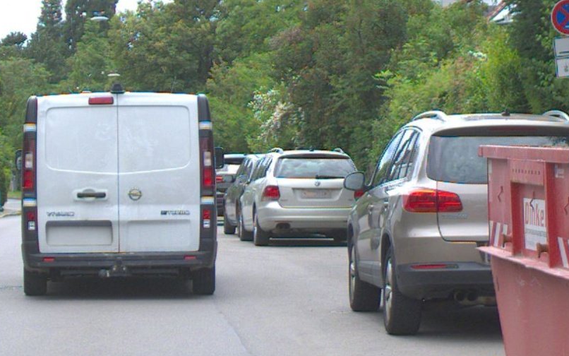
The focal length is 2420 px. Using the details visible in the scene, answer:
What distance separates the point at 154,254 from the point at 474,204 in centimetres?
507

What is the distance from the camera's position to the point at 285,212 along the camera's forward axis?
36293mm

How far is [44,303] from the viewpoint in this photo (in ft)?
73.4

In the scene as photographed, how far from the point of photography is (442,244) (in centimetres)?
1757

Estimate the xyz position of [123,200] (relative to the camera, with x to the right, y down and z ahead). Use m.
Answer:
(-1.46, 0.20, 21.87)

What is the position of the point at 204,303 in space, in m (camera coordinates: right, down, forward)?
(-0.74, 1.15, 22.35)

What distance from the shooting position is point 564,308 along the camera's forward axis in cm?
1207

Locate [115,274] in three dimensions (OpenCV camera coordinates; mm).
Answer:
(-1532, 870, 21897)

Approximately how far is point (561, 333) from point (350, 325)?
7.21 metres

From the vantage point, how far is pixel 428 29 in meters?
54.9

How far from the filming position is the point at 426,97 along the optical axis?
156 feet

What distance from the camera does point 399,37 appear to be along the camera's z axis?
5705 centimetres

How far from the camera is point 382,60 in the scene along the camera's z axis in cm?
5621

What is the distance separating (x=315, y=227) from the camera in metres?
36.3
